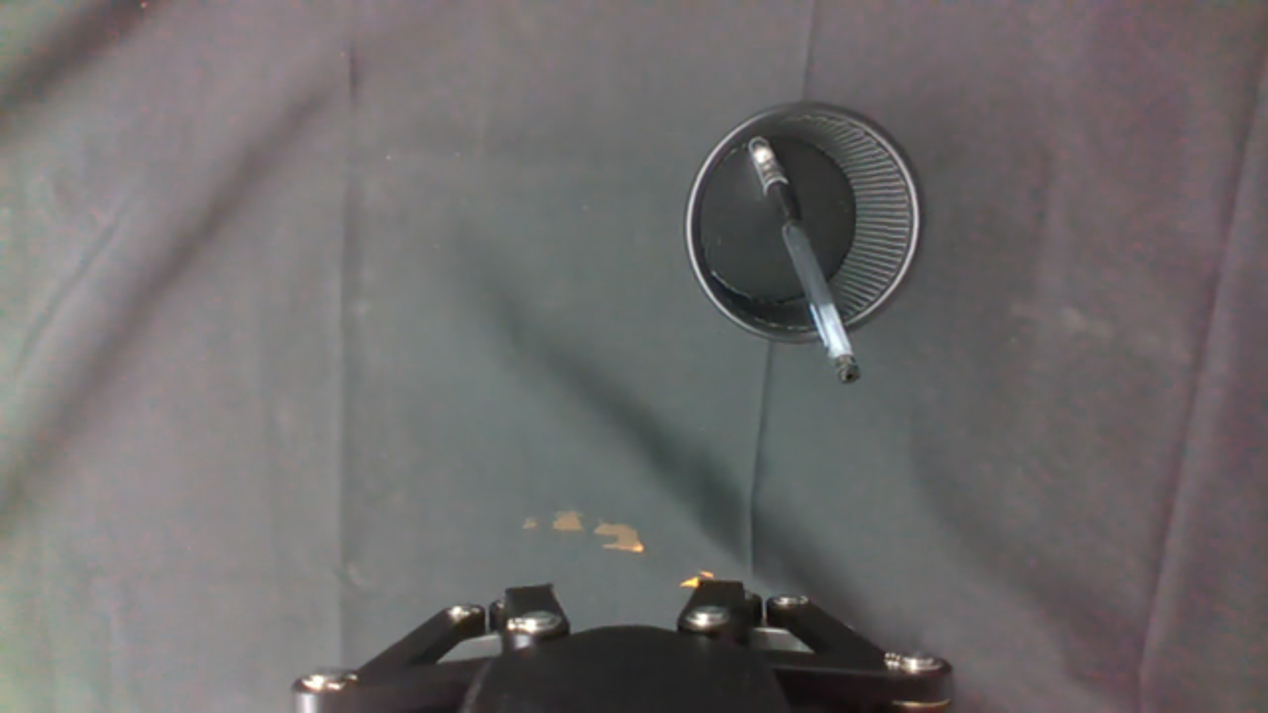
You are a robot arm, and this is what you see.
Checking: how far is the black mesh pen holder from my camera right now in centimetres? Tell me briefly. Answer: 40.1 centimetres or so.
